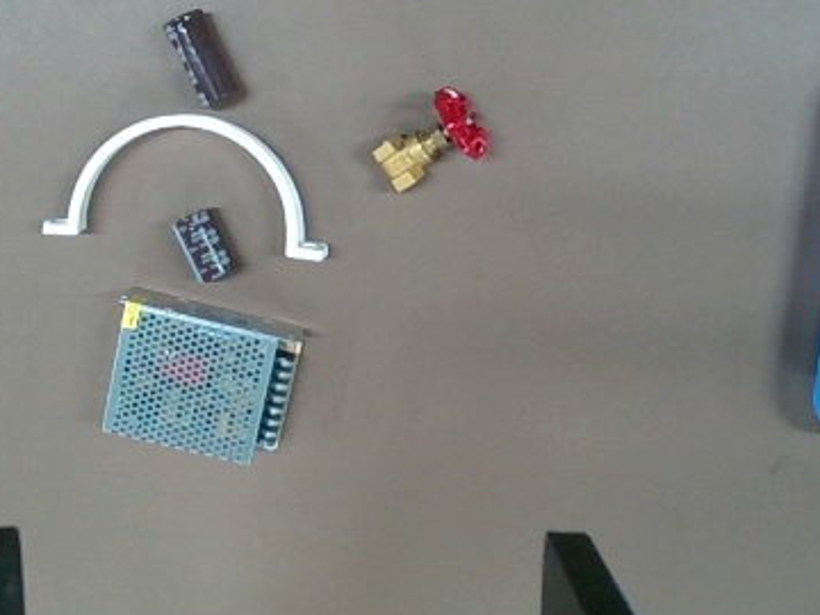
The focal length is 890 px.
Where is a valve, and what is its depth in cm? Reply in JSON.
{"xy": [404, 156], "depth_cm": 59.6}
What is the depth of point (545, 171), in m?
0.62
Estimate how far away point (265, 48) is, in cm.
61.0
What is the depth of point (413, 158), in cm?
59.6
